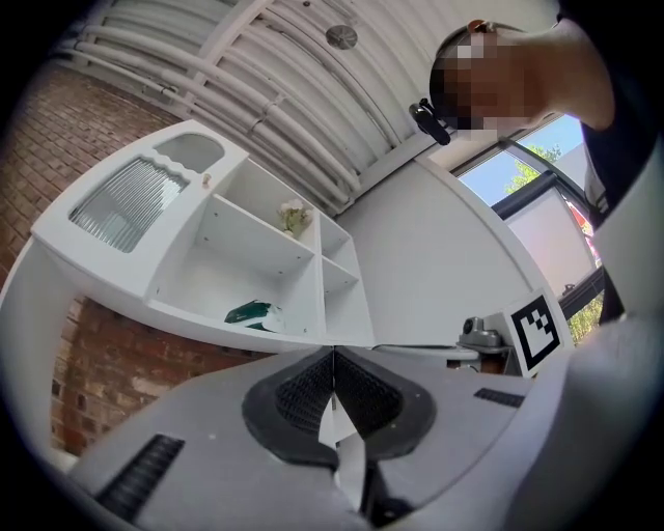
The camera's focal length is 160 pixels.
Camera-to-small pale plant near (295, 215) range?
roughly 67.7 cm
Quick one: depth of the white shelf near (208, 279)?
roughly 45.9 cm
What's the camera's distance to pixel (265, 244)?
roughly 52.7 cm
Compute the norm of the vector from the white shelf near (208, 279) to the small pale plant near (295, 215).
roughly 43.9 cm
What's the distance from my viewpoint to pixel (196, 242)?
roughly 46.3 cm
